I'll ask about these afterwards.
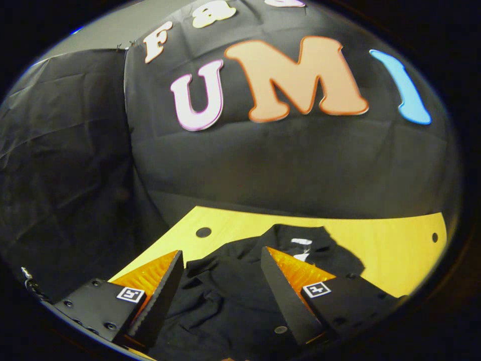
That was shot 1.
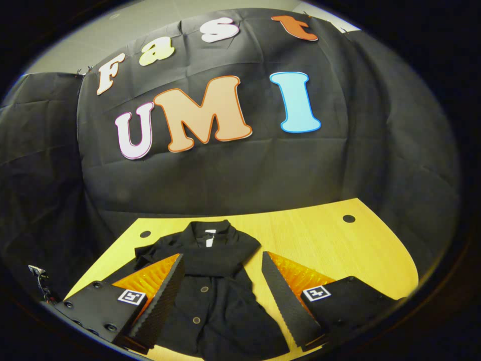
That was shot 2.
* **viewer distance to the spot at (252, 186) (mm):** 691
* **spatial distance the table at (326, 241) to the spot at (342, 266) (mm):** 126
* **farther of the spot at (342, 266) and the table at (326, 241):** table at (326, 241)
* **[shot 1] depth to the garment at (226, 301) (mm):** 244
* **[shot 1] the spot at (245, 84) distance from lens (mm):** 426
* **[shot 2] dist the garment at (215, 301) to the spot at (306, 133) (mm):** 682
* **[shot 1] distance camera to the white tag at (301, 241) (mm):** 385
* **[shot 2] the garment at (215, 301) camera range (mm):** 272
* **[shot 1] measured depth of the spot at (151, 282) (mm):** 74
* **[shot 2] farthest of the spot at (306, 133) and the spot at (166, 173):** spot at (166, 173)
